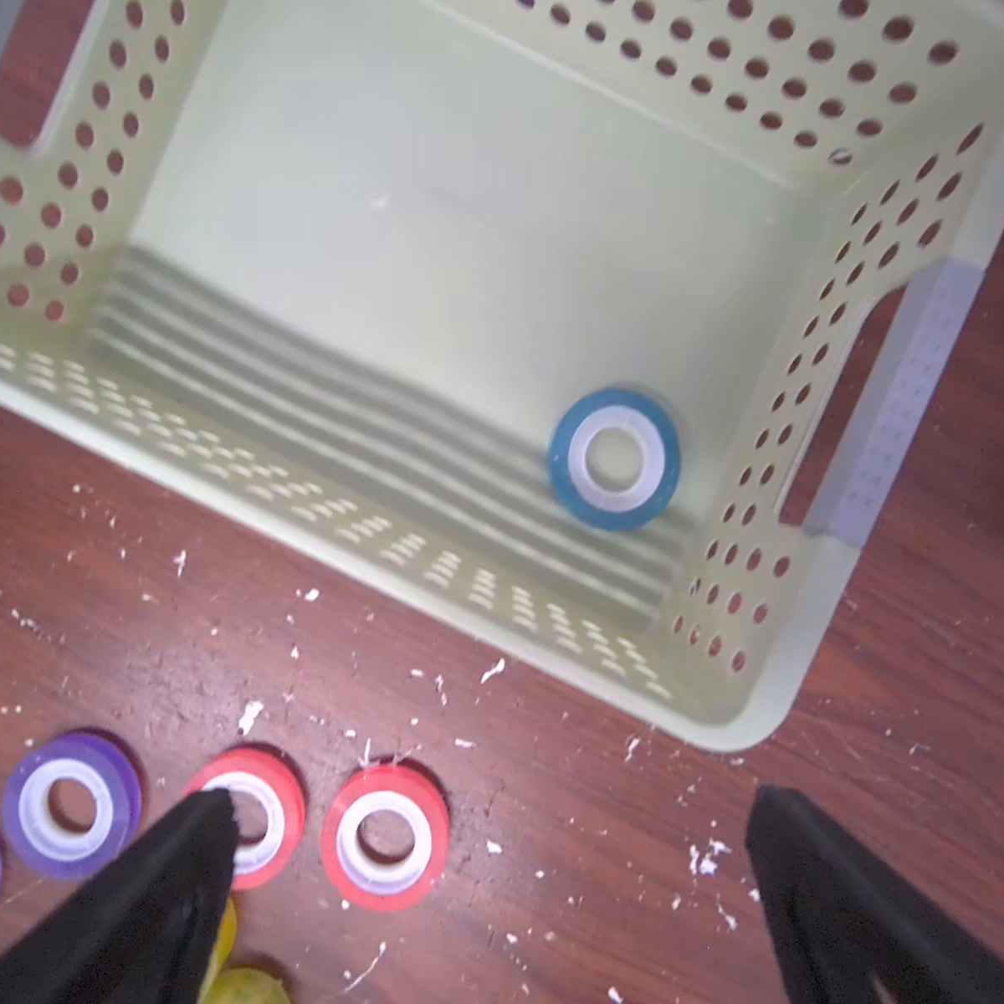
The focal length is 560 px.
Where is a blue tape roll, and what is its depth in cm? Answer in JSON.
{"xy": [621, 409], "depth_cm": 23.7}
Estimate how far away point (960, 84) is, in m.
0.170
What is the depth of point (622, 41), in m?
0.214
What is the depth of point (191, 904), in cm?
8.3
